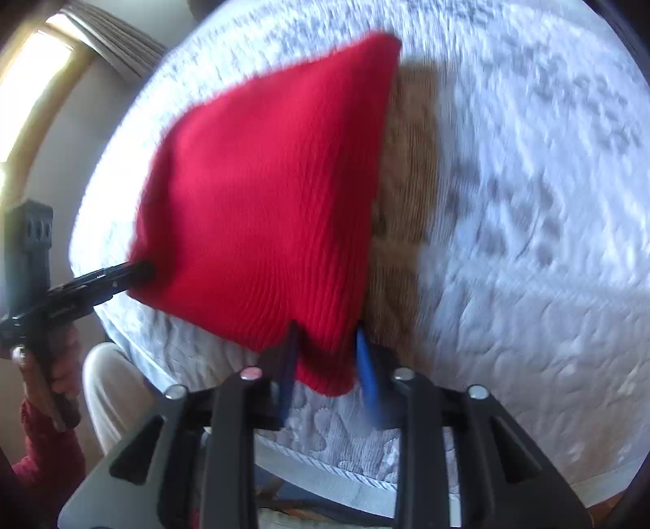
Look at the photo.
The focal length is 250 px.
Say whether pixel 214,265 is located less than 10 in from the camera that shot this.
Yep.
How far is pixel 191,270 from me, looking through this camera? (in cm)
16.7 cm.
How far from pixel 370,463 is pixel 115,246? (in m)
0.402 m.
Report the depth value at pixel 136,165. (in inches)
12.0 in.
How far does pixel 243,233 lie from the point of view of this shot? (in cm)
15.3 cm.
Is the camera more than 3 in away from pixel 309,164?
Yep.
